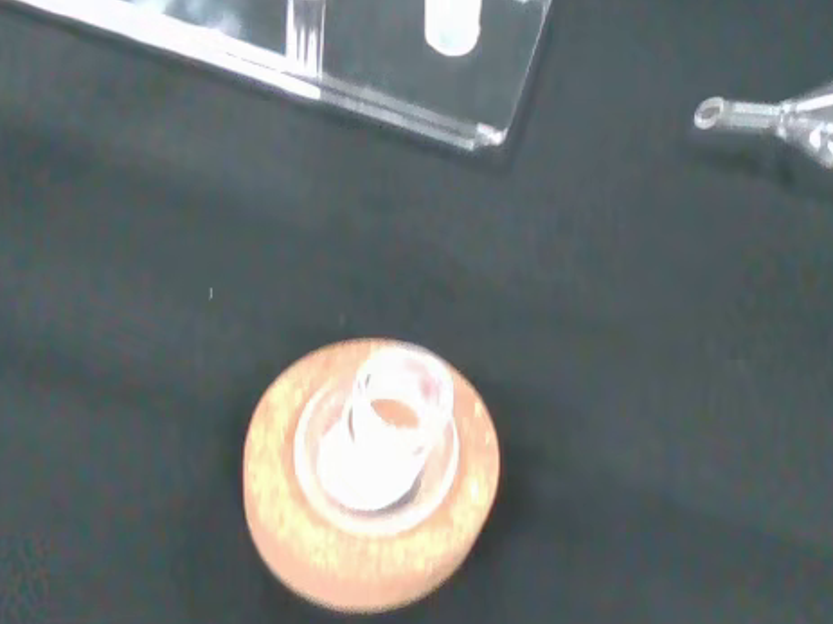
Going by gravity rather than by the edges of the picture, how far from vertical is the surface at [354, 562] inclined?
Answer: Around 58 degrees
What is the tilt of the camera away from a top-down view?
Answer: Around 30 degrees
